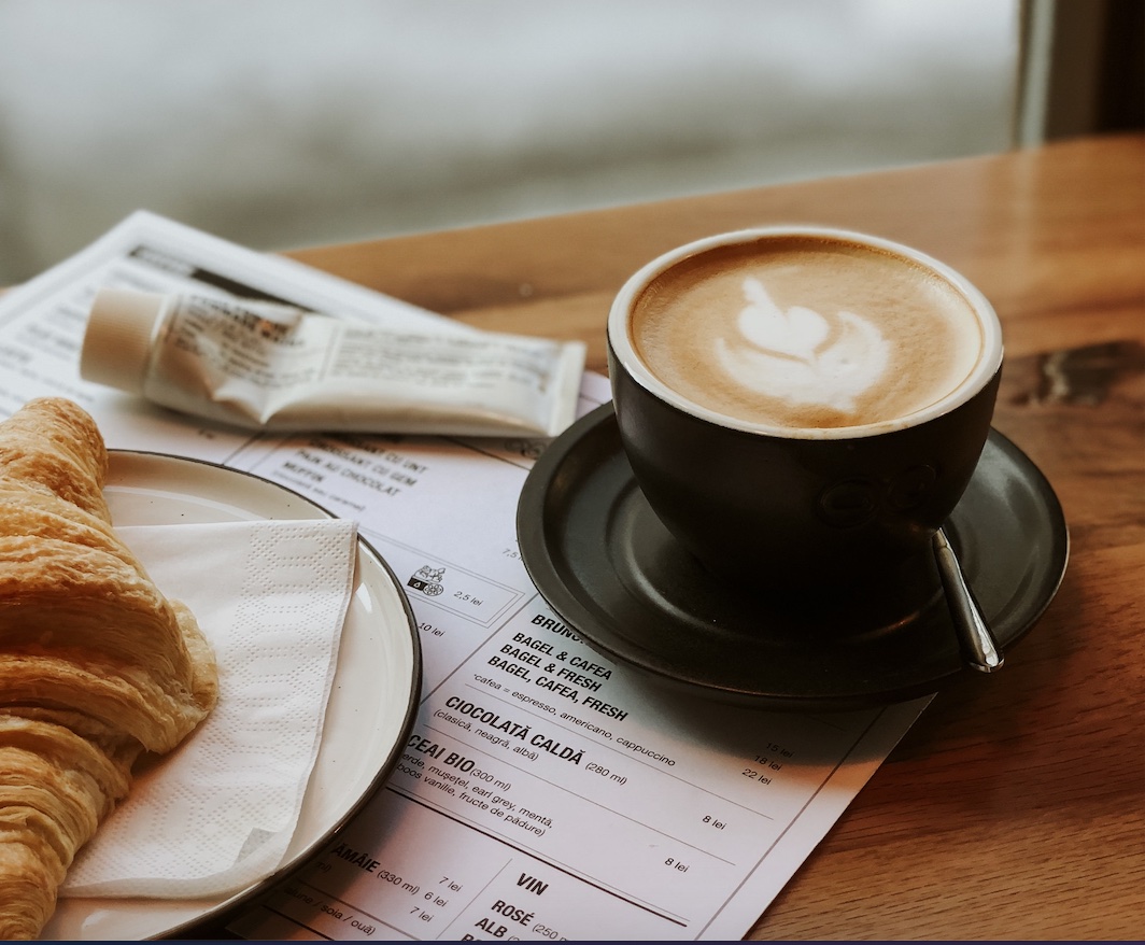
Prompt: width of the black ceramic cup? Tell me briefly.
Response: 97 mm, roughly.

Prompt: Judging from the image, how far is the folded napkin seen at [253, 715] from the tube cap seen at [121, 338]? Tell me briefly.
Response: I get 179 mm.

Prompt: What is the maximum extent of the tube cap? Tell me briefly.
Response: I'd guess 31 mm.

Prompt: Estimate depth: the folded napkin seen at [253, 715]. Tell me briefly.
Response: 467 mm or so.

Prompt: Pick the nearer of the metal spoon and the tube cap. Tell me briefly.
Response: That's the metal spoon.

